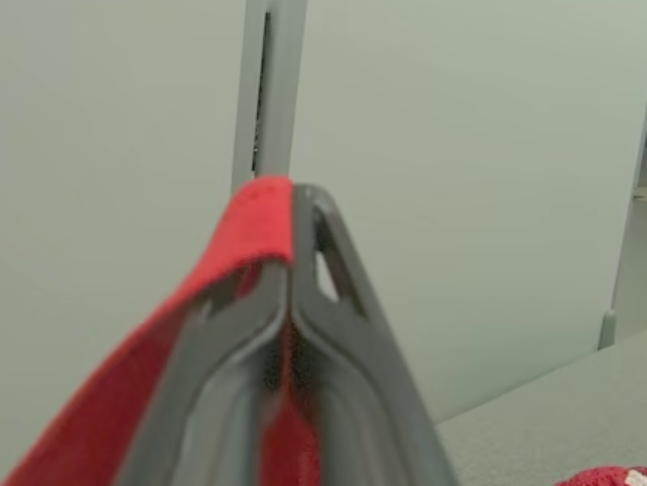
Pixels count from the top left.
Is it the spot at pixel column 416, row 69 or the spot at pixel column 33, row 26 that's farther from the camera?
A: the spot at pixel column 416, row 69
B: the spot at pixel column 33, row 26
-> A
the camera and the spot at pixel column 604, row 114 more than 67 centimeters apart?
A: No
B: Yes
-> B
When you look at this picture and think about how far things are from the camera, which would you say is nearer, the spot at pixel column 580, row 411 or the spot at pixel column 577, row 91?
A: the spot at pixel column 577, row 91
B: the spot at pixel column 580, row 411
-> B
